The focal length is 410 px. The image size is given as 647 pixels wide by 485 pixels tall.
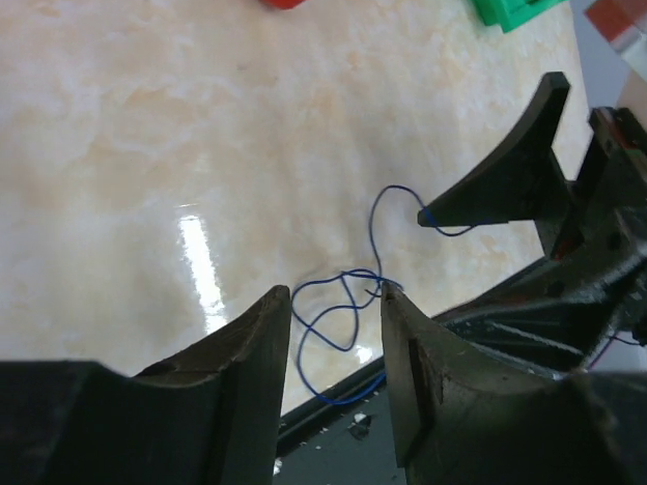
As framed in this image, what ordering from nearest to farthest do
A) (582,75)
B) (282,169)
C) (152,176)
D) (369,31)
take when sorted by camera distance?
(152,176), (282,169), (369,31), (582,75)

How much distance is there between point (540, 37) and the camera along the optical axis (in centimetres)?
51.6

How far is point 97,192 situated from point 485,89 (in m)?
0.38

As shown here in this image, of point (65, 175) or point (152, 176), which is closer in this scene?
point (65, 175)

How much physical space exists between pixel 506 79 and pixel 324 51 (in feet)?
0.89

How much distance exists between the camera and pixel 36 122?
0.544ft

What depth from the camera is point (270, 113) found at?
239 millimetres

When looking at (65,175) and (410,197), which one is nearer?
(65,175)

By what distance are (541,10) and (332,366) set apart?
1.264 feet

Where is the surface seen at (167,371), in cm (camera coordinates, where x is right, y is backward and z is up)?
(-2.7, -7.1, -2.3)

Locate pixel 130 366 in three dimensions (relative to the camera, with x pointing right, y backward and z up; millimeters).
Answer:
(-86, -181, -55)

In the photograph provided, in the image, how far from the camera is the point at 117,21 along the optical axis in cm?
18.9

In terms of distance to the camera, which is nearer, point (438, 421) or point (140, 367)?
point (438, 421)

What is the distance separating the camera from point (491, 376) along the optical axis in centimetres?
6.4

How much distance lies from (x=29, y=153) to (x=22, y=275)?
0.160 ft

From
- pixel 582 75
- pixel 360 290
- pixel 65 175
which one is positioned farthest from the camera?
pixel 582 75

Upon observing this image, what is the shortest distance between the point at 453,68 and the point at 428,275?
0.20m

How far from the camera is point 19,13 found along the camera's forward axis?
0.17m

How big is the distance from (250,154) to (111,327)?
0.371ft

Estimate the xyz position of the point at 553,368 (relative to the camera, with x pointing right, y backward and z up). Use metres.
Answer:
(0.119, -0.206, -0.065)

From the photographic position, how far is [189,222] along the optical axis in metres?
0.20

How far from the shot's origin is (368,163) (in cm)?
28.9

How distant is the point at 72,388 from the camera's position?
0.03 meters
